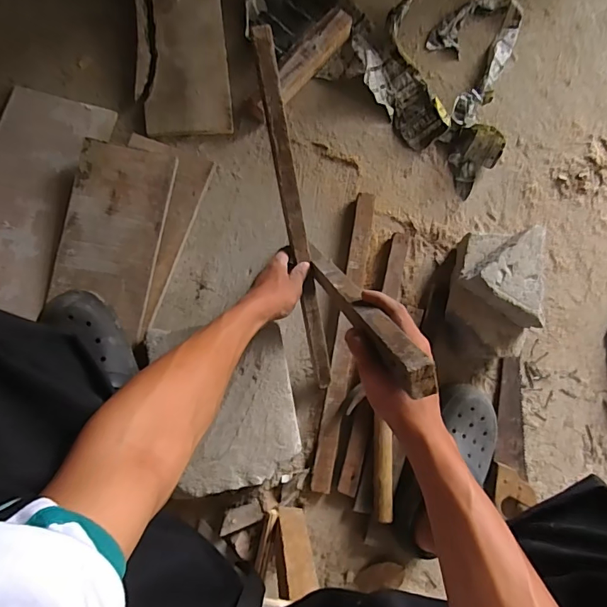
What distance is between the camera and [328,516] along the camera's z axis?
0.686m

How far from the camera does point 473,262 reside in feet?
2.258

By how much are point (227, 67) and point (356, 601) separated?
801 millimetres

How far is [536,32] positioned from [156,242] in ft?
2.723

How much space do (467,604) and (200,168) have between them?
668mm

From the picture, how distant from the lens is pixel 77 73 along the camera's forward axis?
0.747m

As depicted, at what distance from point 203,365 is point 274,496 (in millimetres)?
383

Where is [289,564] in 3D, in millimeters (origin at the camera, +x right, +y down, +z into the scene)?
(-17, 332, 538)

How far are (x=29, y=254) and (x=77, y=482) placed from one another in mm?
555

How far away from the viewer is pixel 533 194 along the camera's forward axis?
788 mm

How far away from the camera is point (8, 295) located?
65.8 centimetres

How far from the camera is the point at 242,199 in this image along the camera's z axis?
2.451 ft

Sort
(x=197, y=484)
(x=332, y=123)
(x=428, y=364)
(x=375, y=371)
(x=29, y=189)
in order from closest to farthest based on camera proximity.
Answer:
(x=428, y=364) < (x=375, y=371) < (x=197, y=484) < (x=29, y=189) < (x=332, y=123)

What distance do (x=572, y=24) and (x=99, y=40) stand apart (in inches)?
35.63

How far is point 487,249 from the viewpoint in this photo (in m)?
0.688

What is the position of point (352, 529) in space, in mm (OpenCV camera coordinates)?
(79, 363, 679)

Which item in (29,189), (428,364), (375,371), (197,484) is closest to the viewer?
(428,364)

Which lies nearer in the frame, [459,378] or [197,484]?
[197,484]

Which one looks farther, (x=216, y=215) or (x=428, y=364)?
(x=216, y=215)

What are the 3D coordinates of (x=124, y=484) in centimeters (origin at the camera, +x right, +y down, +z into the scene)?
(-10.8, 10.9, 25.5)

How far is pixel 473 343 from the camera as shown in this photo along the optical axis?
0.691 m

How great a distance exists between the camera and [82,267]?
66.8 centimetres

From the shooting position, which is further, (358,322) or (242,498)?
(242,498)
